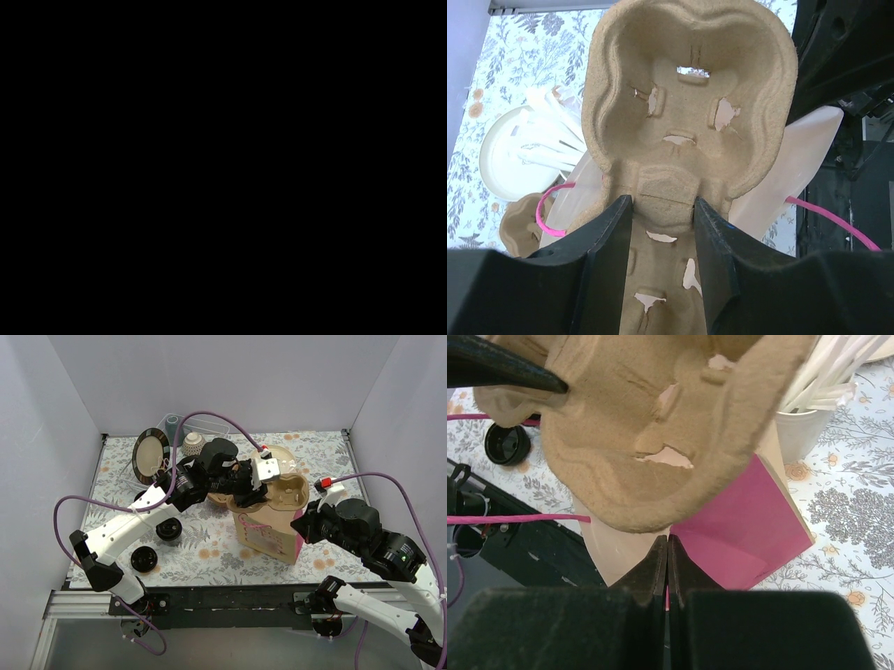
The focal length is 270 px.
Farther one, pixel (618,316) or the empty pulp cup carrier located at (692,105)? the empty pulp cup carrier located at (692,105)
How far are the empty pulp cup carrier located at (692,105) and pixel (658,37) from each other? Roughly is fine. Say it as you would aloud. two inches
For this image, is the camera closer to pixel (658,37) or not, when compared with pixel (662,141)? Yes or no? yes
